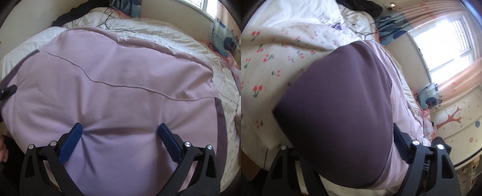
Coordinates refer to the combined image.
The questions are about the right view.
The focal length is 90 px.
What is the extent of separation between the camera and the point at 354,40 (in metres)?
0.474

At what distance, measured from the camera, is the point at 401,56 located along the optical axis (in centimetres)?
105.1

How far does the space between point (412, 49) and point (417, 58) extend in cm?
14.6

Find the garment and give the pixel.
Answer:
[339,113]

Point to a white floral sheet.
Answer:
(268, 63)

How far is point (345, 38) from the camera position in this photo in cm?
32.7

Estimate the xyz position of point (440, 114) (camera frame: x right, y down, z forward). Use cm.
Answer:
(161.8, 27.6, 137.7)

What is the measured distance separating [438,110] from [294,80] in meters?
2.181

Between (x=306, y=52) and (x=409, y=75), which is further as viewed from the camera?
(x=409, y=75)

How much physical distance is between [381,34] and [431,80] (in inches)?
40.79

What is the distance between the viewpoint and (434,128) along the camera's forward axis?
1342 mm

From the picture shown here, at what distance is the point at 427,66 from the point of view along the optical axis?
3.927 feet

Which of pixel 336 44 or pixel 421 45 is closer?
pixel 336 44

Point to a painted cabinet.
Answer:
(459, 123)

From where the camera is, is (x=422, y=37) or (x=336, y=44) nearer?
(x=336, y=44)

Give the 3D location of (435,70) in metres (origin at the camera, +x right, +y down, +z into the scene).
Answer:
(1.236, -0.528, 1.127)

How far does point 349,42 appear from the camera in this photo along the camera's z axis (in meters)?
0.351

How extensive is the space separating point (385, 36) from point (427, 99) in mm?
1173

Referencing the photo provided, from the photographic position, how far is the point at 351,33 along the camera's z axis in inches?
18.01

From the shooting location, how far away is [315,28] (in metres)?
0.151

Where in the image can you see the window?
(448, 45)
